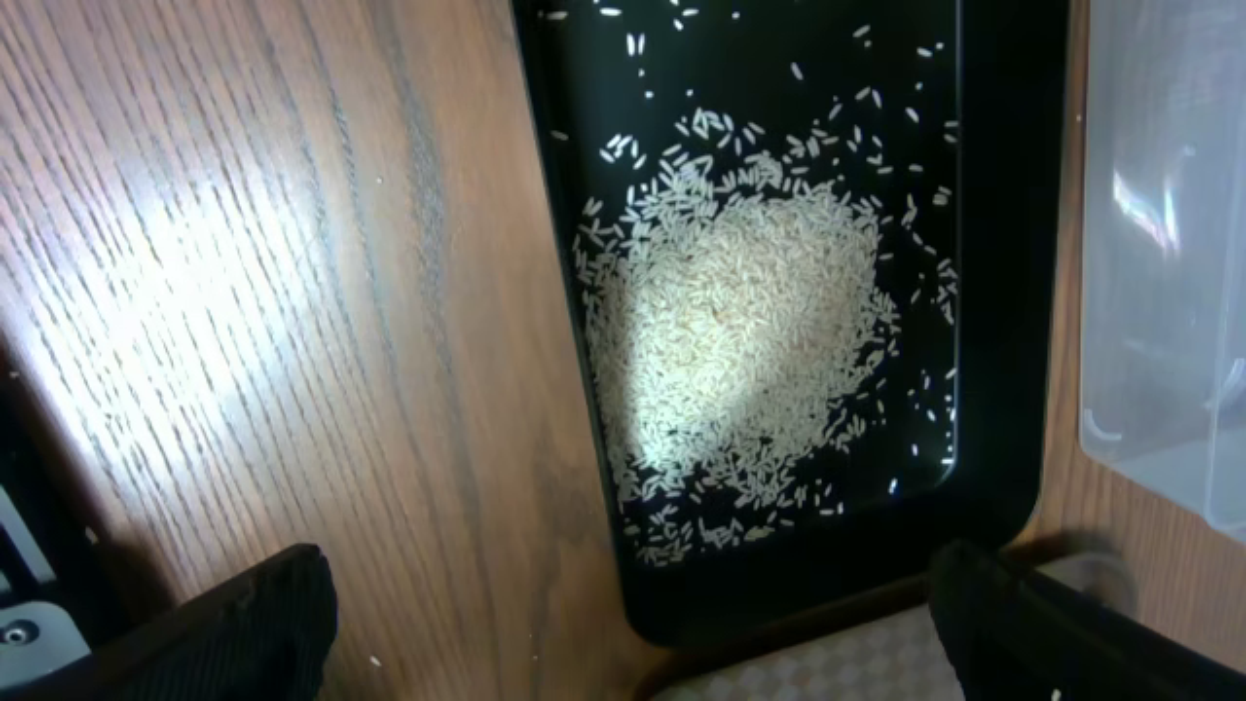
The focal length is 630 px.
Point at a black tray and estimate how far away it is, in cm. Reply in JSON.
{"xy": [697, 600], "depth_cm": 28.0}
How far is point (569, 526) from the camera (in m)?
0.272
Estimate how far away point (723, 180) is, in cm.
24.1
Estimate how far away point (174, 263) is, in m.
0.210
